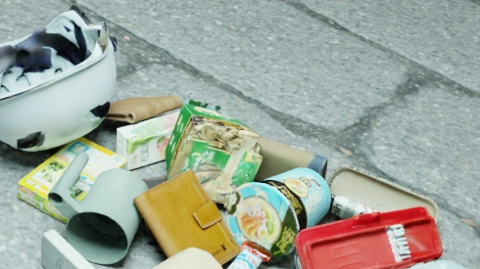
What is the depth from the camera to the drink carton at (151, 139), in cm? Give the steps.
Edges: (178, 109), (127, 168)
Real size across the line of sight ≈ 11.4 cm
Apparent size = √((178 − 127)² + (168 − 109)²) = 78 px
Focal length ≈ 900 px
Distance = focal length × real size ÷ apparent size = 900 × 11.4 ÷ 78 = 131.5 cm
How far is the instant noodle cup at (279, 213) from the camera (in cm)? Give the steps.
Edges: (312, 169), (240, 244)
Real size across the line of sight ≈ 13.8 cm
Apparent size = √((312 − 240)² + (244 − 169)²) = 104 px
Distance = focal length × real size ÷ apparent size = 900 × 13.8 ÷ 104 = 119.4 cm
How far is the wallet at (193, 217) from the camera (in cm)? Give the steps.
Edges: (171, 178), (222, 264)
Real size across the line of sight ≈ 12.9 cm
Apparent size = √((222 − 171)² + (264 − 178)²) = 100 px
Distance = focal length × real size ÷ apparent size = 900 × 12.9 ÷ 100 = 116.1 cm
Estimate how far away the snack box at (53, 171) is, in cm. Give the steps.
Edges: (36, 208), (102, 146)
Real size across the line of sight ≈ 12.4 cm
Apparent size = √((102 − 36)² + (208 − 146)²) = 91 px
Distance = focal length × real size ÷ apparent size = 900 × 12.4 ÷ 91 = 122.6 cm
